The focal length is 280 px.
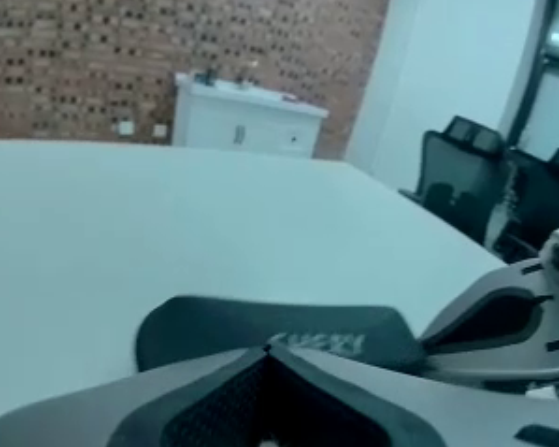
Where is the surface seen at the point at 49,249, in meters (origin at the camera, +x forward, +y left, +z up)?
(0.206, 0.201, -0.026)

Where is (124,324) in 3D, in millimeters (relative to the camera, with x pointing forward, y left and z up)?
(177, 107, -72)

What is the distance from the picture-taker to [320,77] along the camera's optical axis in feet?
7.424

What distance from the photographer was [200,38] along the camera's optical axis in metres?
1.661

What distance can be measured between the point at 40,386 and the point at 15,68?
2.062 meters

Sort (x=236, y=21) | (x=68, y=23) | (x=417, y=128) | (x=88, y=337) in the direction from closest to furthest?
1. (x=88, y=337)
2. (x=68, y=23)
3. (x=236, y=21)
4. (x=417, y=128)

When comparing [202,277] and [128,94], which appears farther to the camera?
[128,94]

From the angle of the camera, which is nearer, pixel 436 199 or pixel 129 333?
pixel 129 333

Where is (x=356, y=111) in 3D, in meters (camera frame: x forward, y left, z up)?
(2.636, -0.764, 1.098)

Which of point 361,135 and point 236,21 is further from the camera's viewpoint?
point 361,135

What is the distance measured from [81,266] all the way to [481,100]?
7.701ft

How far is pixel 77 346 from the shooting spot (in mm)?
150

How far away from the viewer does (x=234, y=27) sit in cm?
172.2

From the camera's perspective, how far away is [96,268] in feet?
0.686

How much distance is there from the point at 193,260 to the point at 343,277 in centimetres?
15.3

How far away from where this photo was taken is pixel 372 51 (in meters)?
2.360

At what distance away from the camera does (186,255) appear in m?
0.259

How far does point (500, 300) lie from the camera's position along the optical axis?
0.500ft

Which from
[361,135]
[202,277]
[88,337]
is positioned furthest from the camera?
[361,135]

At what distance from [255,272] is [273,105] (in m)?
1.629

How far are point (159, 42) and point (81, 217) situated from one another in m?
1.838

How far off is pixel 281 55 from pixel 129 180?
2.085 metres

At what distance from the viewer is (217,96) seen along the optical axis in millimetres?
1500
